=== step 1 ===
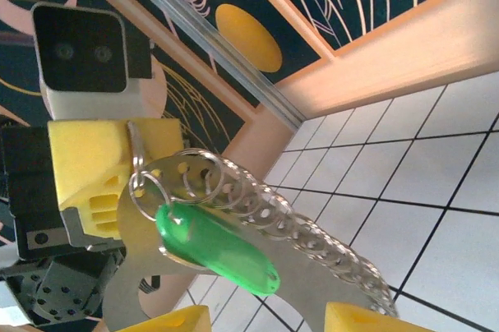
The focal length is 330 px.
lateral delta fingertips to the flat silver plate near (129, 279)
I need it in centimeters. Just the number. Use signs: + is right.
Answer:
-5.0
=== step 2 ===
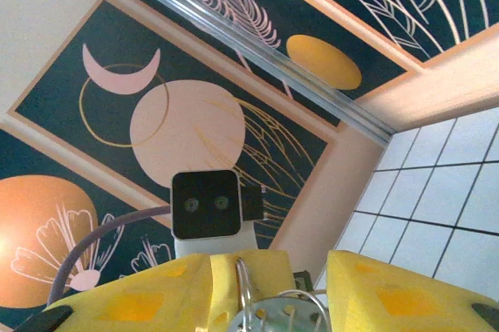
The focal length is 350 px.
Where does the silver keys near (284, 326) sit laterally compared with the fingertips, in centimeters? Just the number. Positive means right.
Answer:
0.5
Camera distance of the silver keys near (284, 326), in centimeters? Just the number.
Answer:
11.2
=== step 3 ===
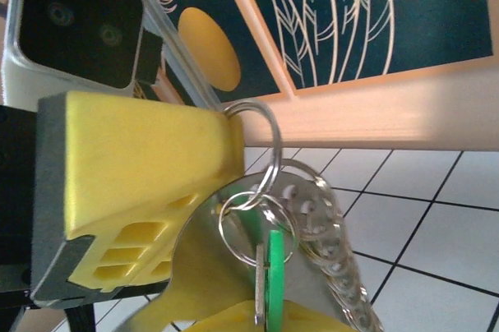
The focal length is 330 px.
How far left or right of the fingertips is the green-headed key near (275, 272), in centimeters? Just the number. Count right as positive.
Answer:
0.1
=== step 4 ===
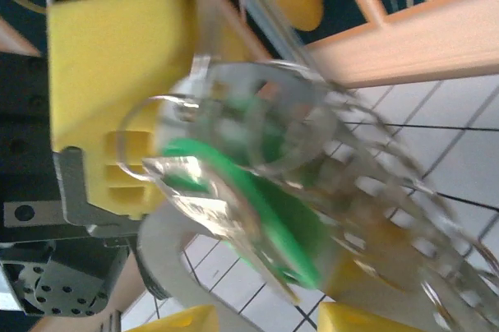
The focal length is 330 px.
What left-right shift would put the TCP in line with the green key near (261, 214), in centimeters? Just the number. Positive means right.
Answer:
-0.2
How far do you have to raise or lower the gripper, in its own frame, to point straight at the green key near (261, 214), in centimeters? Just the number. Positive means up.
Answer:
3.7
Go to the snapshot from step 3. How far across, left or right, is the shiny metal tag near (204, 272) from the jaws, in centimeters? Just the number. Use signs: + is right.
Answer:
-1.7
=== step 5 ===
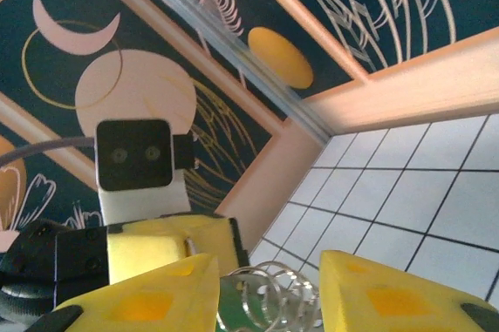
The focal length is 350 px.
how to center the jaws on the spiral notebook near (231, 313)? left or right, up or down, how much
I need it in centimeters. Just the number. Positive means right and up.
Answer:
(-1.3, -3.7)
